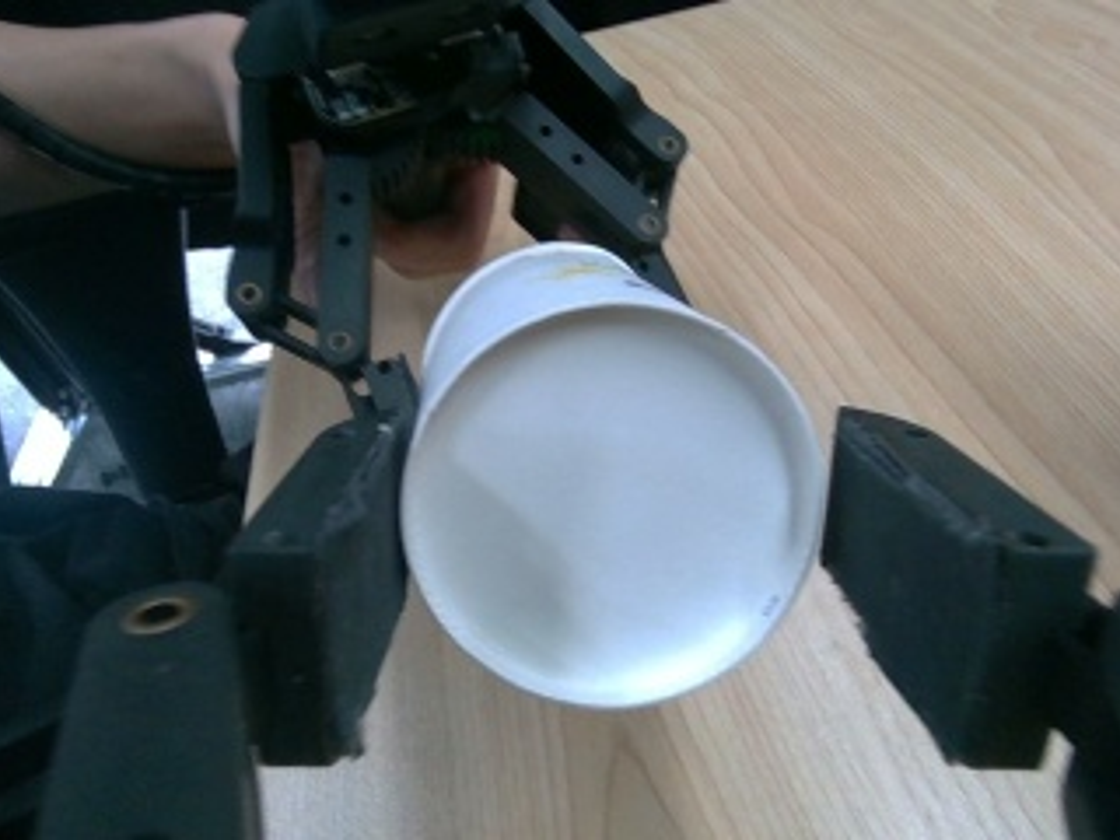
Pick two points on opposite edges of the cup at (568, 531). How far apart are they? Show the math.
True size ≈ 4.9 cm
Edges: (485, 663), (705, 318)
Apparent size = √((705 - 485)² + (663 - 318)²) = 409 px
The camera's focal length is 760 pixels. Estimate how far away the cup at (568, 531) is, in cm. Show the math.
Depth = focal length · true size / apparent size = 760 · 4.9 / 409 = 9.1 cm
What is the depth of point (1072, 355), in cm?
23.2
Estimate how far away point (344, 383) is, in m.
0.169
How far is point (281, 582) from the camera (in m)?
0.069
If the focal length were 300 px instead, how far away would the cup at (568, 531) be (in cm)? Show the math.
Depth = focal length · true size / apparent size = 300 · 4.9 / 409 = 3.6 cm
